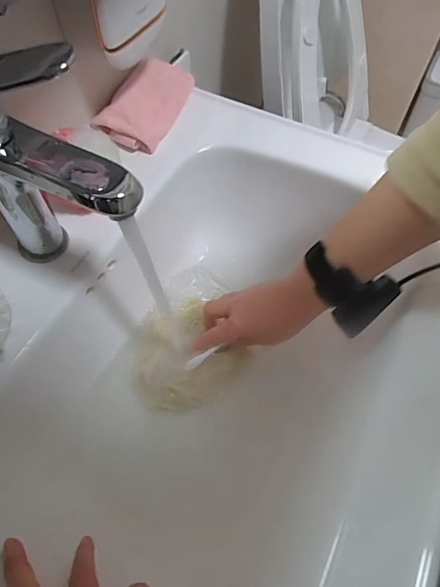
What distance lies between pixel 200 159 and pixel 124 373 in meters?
0.269

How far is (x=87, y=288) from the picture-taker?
0.412 meters

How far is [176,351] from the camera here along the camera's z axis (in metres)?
0.492

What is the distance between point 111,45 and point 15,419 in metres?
0.373

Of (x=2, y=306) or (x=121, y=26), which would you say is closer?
(x=2, y=306)

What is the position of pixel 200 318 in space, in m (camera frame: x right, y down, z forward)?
(-0.025, 0.031, 0.512)

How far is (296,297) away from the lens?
0.409 metres

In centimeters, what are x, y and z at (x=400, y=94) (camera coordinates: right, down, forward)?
(49.0, -53.8, 111.1)

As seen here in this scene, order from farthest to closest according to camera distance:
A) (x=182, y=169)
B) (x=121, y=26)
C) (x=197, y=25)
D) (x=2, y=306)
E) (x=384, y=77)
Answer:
(x=384, y=77), (x=197, y=25), (x=182, y=169), (x=121, y=26), (x=2, y=306)

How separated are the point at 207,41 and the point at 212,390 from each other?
732 millimetres

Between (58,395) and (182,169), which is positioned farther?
(182,169)

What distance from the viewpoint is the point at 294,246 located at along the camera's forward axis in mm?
539

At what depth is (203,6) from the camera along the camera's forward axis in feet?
2.528

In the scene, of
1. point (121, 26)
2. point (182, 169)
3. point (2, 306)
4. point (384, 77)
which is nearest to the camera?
point (2, 306)

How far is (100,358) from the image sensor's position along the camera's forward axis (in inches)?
18.10

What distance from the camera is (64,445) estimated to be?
1.297 ft

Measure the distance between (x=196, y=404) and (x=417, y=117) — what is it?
1.049 metres

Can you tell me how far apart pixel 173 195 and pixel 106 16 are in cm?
18.8

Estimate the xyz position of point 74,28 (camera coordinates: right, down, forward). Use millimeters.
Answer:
(-140, -255, 394)

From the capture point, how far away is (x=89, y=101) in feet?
1.567

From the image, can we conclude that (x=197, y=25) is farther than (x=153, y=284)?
Yes

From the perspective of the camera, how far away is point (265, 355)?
0.467 metres

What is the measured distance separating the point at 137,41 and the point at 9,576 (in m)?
0.479
